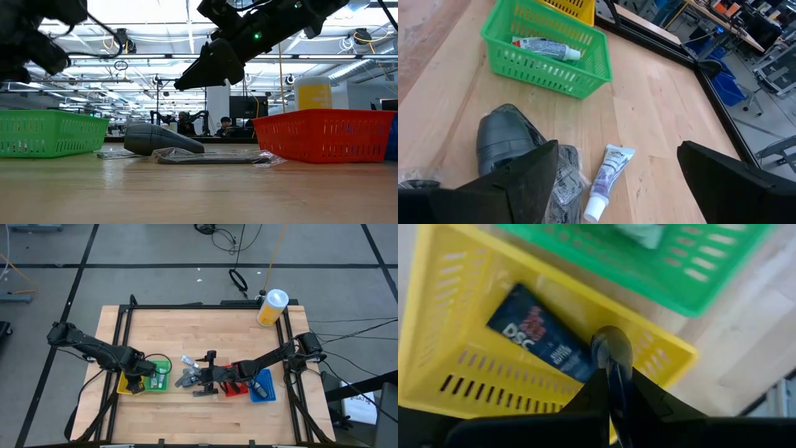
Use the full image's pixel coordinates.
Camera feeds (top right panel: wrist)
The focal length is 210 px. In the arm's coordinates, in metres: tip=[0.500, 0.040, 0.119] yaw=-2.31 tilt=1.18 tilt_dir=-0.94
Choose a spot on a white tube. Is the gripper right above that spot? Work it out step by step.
White tube: pixel (607, 175)
Going straight down, the gripper lands at: (553, 215)
Offset right in the image ≈ 0.046 m
Offset up in the image ≈ 0.041 m
Image right, in the arm's axes = (cos(yaw), sin(yaw)) = (cos(-2.31), sin(-2.31)) = (-0.674, -0.739)
Image up, in the arm's axes = (-sin(yaw), cos(yaw)) = (0.739, -0.674)
Move = offset right × image right + offset up × image up = 0.046 × (-0.674, -0.739) + 0.041 × (0.739, -0.674) = (-0.001, -0.062) m
Target = tip + move = (0.500, 0.040) + (-0.001, -0.062) = (0.499, -0.022) m
Distance to move = √((-0.001)² + (-0.062)²) = 0.062 m
Lined up (within 0.02 m)? 0.062 ≥ 0.02, so no
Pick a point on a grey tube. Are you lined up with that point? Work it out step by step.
Grey tube: pixel (503, 134)
Going straight down, the gripper lands at: (553, 215)
Offset right in the image ≈ -0.061 m
Offset up in the image ≈ 0.042 m
Image right, in the arm's axes = (cos(yaw), sin(yaw)) = (cos(-2.31), sin(-2.31)) = (-0.674, -0.739)
Image up, in the arm's axes = (-sin(yaw), cos(yaw)) = (0.739, -0.674)
Move = offset right × image right + offset up × image up = -0.061 × (-0.674, -0.739) + 0.042 × (0.739, -0.674) = (0.072, 0.017) m
Target = tip + move = (0.500, 0.040) + (0.072, 0.017) = (0.572, 0.057) m
Distance to move = √(0.072² + 0.017²) = 0.074 m
Lined up (within 0.02 m)? 0.074 ≥ 0.02, so no
